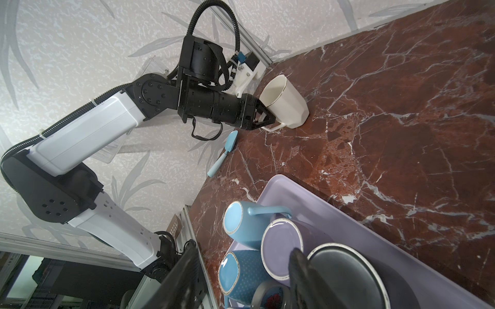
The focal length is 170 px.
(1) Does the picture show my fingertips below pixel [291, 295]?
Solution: no
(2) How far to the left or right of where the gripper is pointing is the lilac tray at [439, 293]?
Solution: 20.5 cm right
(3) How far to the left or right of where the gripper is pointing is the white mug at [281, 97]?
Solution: 9.1 cm right
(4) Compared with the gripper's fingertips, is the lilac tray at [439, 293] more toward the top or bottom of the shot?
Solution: bottom
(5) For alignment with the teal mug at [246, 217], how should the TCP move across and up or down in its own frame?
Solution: 1.2 cm right and 14.0 cm down
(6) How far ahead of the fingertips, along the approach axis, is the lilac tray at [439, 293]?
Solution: 3.7 cm
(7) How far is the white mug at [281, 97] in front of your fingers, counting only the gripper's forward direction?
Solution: 32.7 cm
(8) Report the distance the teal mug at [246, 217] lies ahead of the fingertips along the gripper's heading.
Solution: 16.6 cm
